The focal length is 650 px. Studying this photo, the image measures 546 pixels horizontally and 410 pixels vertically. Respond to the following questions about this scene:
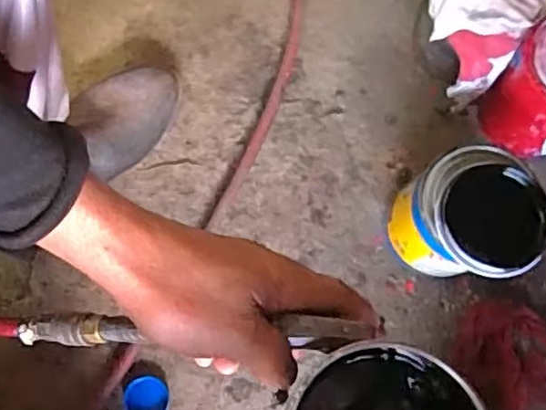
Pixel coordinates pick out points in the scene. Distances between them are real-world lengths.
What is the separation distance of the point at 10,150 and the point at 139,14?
0.53 metres

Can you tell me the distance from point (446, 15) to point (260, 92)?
0.21 m

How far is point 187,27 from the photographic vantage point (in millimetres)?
753

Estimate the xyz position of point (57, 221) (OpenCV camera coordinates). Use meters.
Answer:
(-0.092, 0.007, 0.269)

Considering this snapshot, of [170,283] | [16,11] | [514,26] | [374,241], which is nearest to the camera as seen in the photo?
[170,283]

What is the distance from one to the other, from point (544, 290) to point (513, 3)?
29.7 centimetres

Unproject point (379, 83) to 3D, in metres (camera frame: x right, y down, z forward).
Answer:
(0.118, -0.135, 0.743)

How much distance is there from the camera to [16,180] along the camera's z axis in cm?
26.6

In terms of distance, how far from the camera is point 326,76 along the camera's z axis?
0.75 meters

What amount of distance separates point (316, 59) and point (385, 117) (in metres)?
0.10

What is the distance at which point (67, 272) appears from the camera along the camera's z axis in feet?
2.22

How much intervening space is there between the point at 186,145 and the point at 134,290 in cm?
45.0

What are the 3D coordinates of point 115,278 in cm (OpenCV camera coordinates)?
(-7.0, 3.3, 28.4)

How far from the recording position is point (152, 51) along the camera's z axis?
748 mm

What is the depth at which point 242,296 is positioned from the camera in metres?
0.29

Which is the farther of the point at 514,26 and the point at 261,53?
the point at 261,53

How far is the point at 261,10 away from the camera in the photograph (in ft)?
2.50

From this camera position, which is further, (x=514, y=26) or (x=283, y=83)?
(x=283, y=83)

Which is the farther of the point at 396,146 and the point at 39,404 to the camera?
the point at 396,146

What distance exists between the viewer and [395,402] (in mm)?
290

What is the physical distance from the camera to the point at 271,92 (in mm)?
724

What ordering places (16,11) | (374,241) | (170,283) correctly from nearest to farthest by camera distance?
1. (170,283)
2. (16,11)
3. (374,241)

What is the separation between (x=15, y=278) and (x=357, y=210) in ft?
1.24
